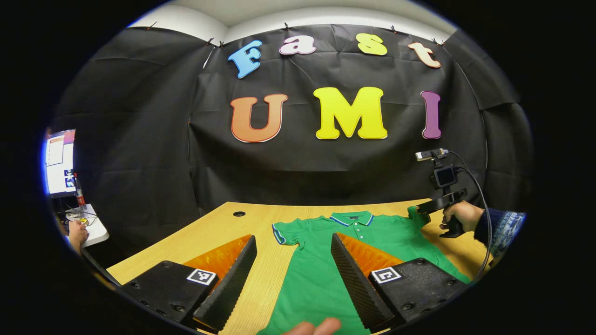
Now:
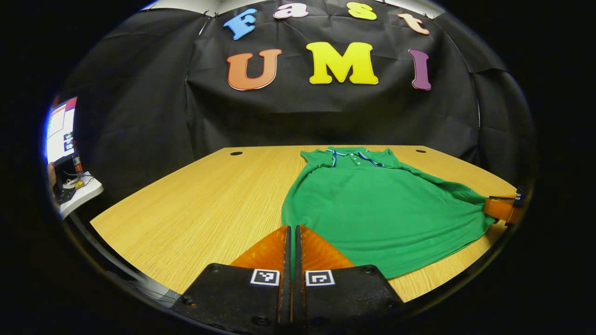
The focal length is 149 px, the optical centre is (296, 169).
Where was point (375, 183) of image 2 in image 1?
hidden
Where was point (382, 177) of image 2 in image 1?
hidden
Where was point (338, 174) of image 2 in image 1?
hidden
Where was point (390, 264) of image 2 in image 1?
out of view
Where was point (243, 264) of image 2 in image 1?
on the gripper
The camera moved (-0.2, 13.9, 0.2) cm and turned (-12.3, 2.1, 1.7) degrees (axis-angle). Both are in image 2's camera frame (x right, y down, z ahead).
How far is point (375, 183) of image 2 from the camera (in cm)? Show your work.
In image 1: hidden, so can't triangulate
Depth ≈ 25.2 cm
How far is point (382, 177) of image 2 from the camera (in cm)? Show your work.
In image 1: hidden, so can't triangulate
Depth ≈ 27.0 cm
